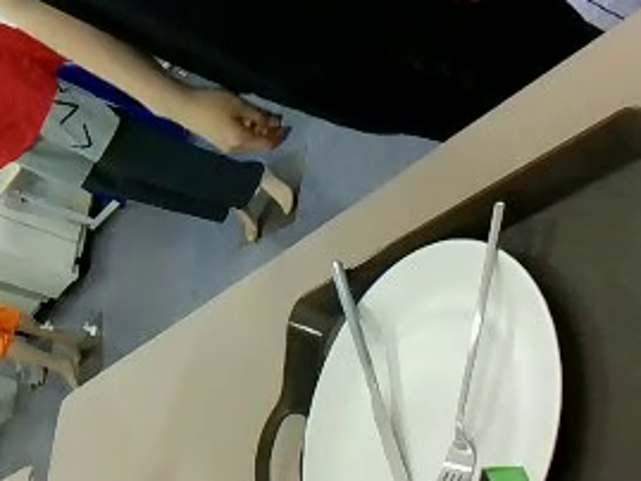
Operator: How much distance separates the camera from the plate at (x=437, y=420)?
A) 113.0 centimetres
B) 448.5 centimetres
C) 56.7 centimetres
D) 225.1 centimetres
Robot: C
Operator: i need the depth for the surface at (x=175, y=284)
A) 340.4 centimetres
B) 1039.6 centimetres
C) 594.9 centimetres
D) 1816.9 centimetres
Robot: A
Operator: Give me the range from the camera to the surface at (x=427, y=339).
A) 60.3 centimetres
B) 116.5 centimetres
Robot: A
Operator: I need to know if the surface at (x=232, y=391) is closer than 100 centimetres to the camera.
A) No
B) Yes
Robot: B
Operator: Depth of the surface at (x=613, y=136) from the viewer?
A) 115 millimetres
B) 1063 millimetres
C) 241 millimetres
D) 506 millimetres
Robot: D
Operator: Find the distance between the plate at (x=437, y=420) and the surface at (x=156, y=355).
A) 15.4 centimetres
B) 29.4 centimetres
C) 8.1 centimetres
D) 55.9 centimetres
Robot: D
